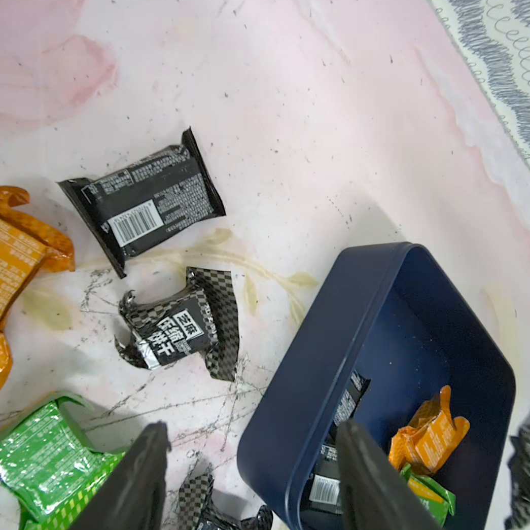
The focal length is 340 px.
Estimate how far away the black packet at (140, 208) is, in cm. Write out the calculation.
Physical span ≈ 7.2 cm
Edge pixels: (91, 230), (210, 178)
Span in pixels = √((210 - 91)² + (230 - 178)²) = 130 px
Distance from the camera = focal length · physical span / span in pixels = 340 · 7.2 / 130 = 18.8 cm
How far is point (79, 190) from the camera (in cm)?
17.4
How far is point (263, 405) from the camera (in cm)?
22.7
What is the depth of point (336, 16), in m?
0.297
